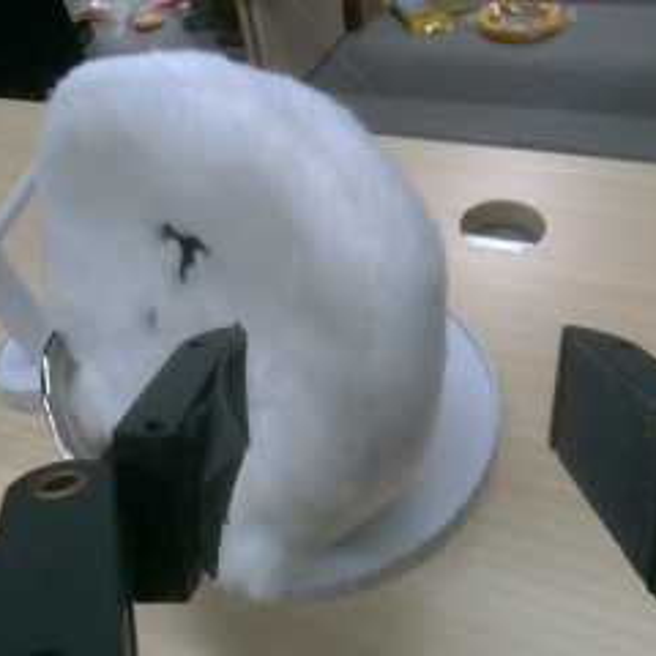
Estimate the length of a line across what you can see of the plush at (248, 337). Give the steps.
True size ~ 12.9 cm
Opposite edges: (231, 61), (266, 601)
Size in the image = sqrt((266 - 231)**2 + (601 - 61)**2) = 541 px
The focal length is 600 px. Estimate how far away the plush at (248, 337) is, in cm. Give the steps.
Depth = focal length * true size / size in the image = 600 * 12.9 / 541 = 14.3 cm
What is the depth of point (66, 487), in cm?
6.6
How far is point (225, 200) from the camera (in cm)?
13.1
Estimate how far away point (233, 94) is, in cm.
12.8
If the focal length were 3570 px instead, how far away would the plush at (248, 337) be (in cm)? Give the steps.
Depth = focal length * true size / size in the image = 3570 * 12.9 / 541 = 85.1 cm
